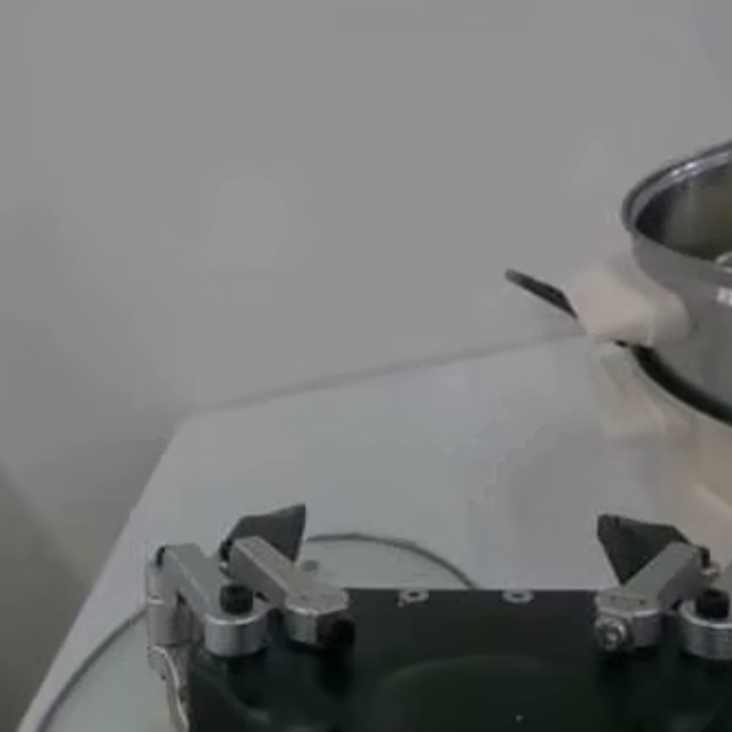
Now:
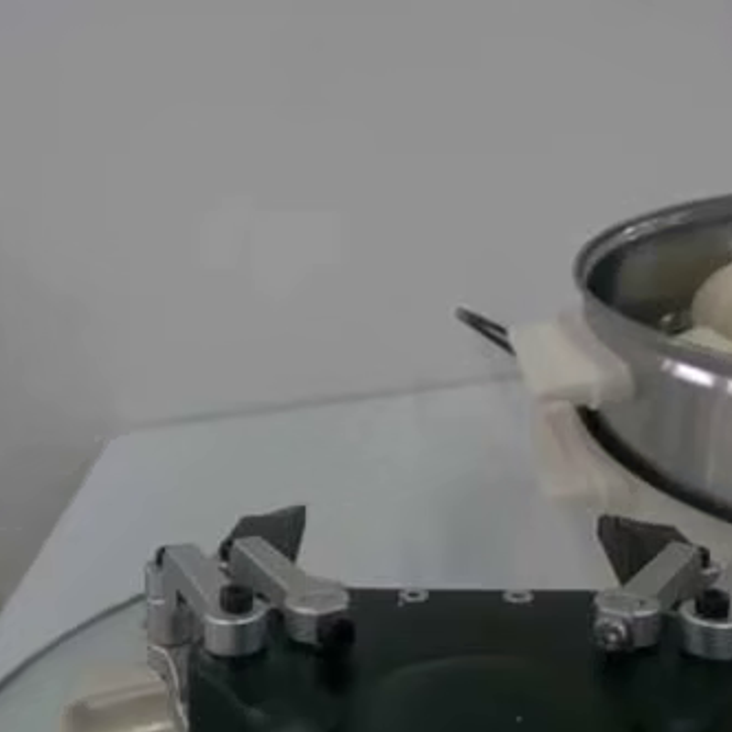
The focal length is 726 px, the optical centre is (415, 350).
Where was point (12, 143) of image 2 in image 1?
[66, 143]
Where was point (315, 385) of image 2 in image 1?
[371, 357]
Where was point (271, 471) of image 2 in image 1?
[335, 441]
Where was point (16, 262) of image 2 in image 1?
[79, 258]
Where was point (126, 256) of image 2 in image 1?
[181, 243]
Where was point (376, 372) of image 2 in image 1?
[430, 340]
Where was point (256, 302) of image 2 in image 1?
[308, 279]
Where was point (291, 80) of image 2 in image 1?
[327, 56]
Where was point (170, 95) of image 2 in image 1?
[211, 82]
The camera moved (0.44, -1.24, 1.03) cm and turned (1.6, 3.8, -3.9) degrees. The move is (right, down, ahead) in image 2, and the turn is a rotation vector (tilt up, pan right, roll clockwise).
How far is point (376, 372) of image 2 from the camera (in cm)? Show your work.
In image 1: (430, 340)
Lens distortion: small
With the camera's turn undone = (430, 340) rotated by (-1.6, -3.8, 3.9) degrees = (382, 360)
Shift in y = 360 − 372 = -12 px
Pixels from centre = 360 − 350 = 10 px
Depth = (focal length × move down − pixels from centre × move ahead) / shift = (726 × (-1.24) − 10 × 1.03) / (-12) = (-900.24 − 10.3) / (-12) = -910.54 / (-12) = 75.9 cm
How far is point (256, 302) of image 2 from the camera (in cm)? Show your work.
In image 1: (308, 279)
Lens distortion: small
With the camera's turn undone = (308, 279) rotated by (-1.6, -3.8, 3.9) degrees = (263, 290)
Shift in y = 290 − 302 = -12 px
Pixels from centre = 290 − 350 = -60 px
Depth = (focal length × move down − pixels from centre × move ahead) / shift = (726 × (-1.24) − (-60) × 1.03) / (-12) = (-900.24 − (-61.8)) / (-12) = -838.44 / (-12) = 69.9 cm
